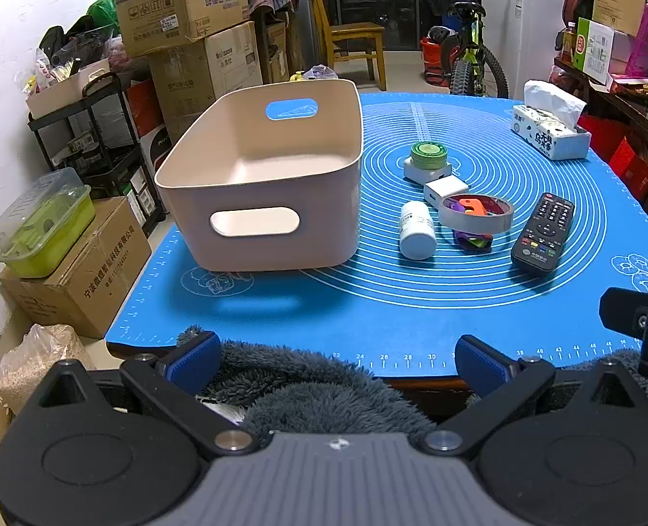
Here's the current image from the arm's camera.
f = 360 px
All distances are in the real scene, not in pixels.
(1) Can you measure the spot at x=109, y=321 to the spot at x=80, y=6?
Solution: ~127.2 centimeters
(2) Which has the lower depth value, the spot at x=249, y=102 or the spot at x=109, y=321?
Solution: the spot at x=249, y=102
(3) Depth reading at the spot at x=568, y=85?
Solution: ~106.0 centimeters
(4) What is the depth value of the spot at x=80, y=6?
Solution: ~91.8 centimeters
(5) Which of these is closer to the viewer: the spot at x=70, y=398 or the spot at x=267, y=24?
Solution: the spot at x=70, y=398
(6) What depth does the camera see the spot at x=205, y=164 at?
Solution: ~42.7 centimeters
